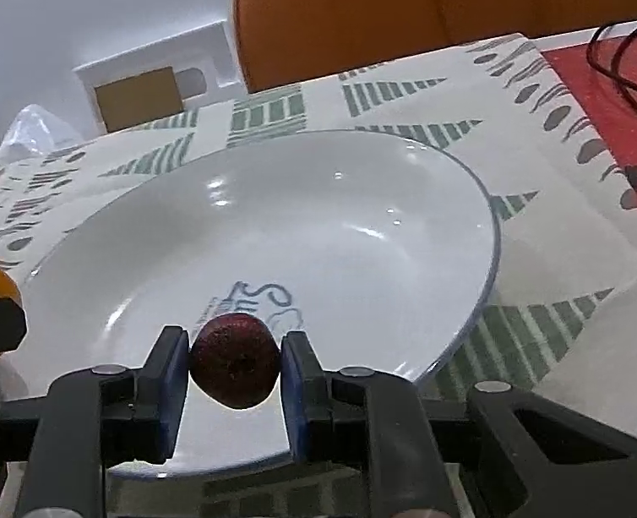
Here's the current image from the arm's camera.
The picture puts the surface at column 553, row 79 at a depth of 344 mm.
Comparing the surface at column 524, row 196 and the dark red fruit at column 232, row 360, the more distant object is the surface at column 524, row 196.
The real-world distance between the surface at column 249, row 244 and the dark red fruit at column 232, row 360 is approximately 186 mm.
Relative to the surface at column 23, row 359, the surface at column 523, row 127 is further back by 96 mm.
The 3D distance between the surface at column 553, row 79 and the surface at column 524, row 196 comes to 105 mm.
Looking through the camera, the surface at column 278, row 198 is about 312 mm away.
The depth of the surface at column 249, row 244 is 308 mm.
